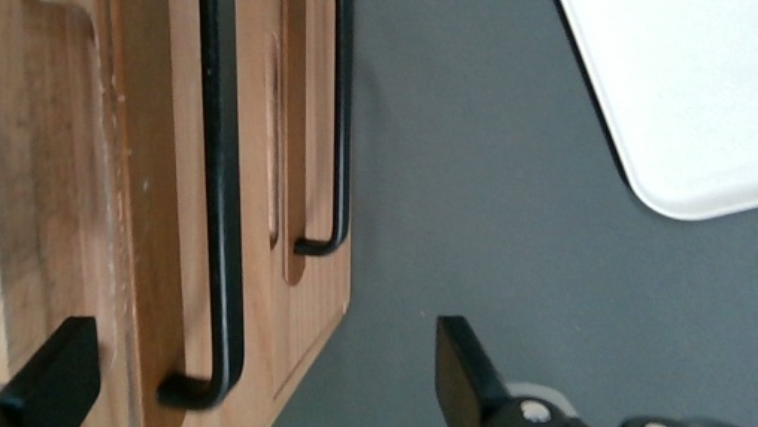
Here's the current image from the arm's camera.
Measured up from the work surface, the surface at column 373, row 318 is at 0 mm.
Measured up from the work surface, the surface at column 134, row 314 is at 295 mm.
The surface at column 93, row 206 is 305 mm above the work surface.
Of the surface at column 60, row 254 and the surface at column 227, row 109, the surface at column 60, row 254 is higher.
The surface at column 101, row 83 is 297 mm above the work surface.
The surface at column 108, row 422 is 310 mm above the work surface.
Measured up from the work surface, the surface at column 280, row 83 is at 148 mm.
